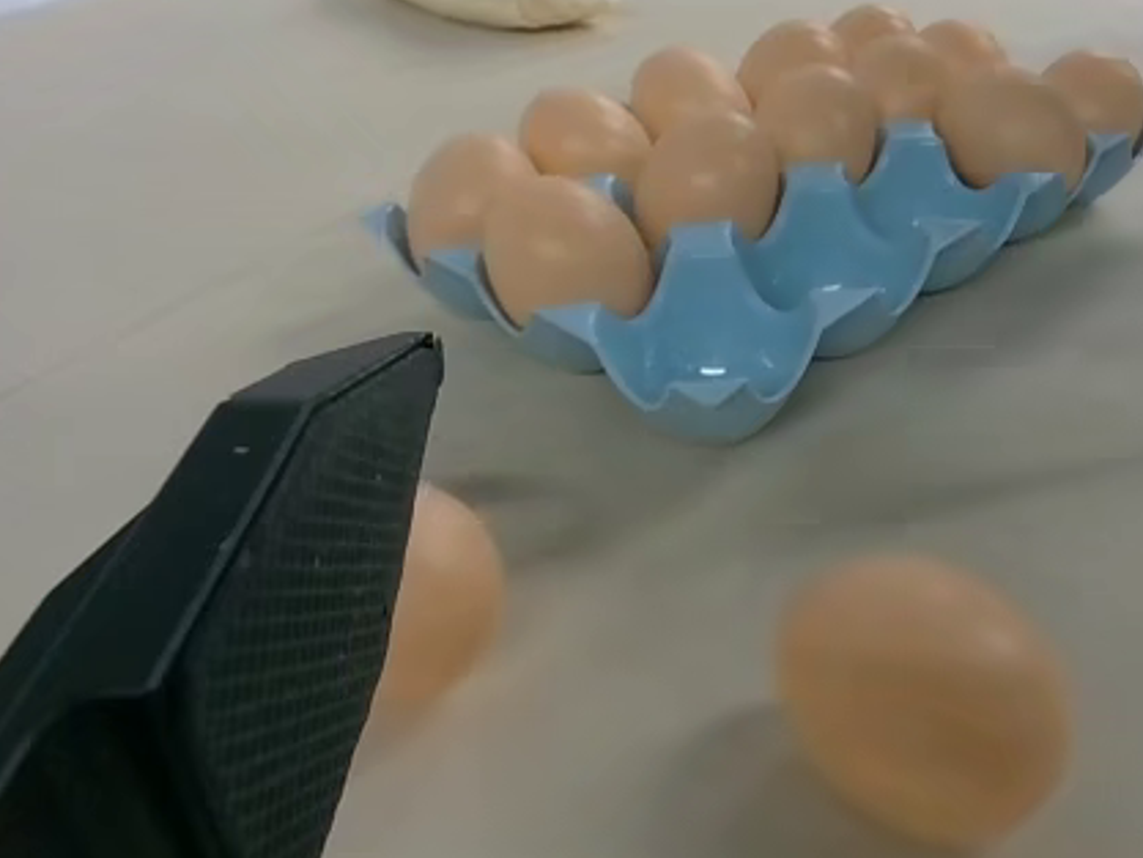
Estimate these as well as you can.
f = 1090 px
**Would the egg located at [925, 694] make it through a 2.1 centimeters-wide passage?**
No.

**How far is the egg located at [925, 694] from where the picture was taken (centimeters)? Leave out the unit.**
15.5

